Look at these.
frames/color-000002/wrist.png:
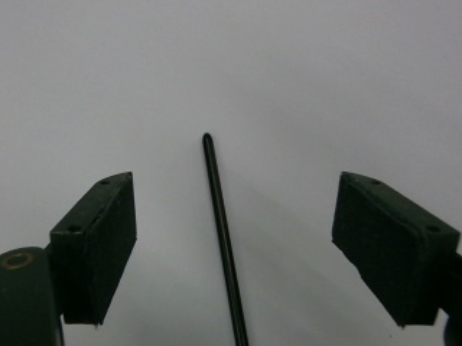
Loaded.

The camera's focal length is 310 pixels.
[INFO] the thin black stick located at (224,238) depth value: 15 centimeters
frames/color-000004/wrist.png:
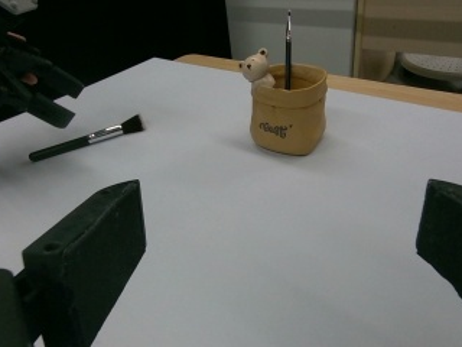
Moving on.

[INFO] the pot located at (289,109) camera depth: 30 centimeters
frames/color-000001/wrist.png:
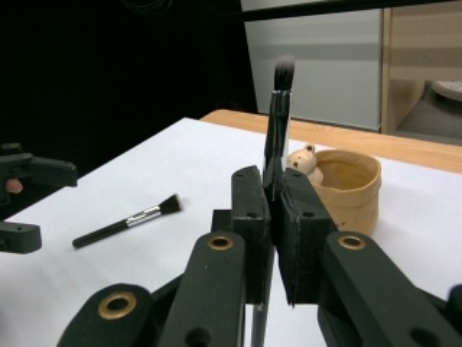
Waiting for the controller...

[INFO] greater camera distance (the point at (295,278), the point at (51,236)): the point at (51,236)
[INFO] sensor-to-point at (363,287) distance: 5 centimeters
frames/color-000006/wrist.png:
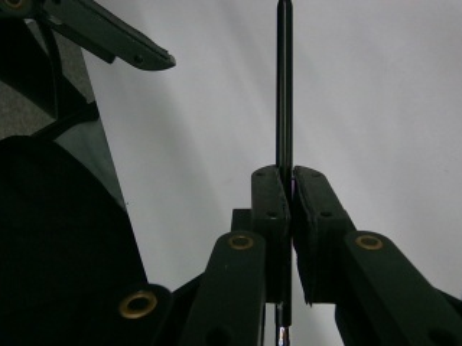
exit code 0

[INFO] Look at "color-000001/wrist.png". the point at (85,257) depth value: 39 centimeters
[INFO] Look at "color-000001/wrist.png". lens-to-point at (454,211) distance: 32 centimeters
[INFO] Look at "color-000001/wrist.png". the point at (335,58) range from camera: 146 centimeters
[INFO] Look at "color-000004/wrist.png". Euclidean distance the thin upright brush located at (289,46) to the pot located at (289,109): 9 centimeters
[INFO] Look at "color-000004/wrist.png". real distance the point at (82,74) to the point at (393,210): 142 centimeters
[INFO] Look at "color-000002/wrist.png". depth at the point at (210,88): 18 centimeters
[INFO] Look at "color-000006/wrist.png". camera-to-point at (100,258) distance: 27 centimeters
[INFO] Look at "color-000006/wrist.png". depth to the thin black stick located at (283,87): 9 centimeters
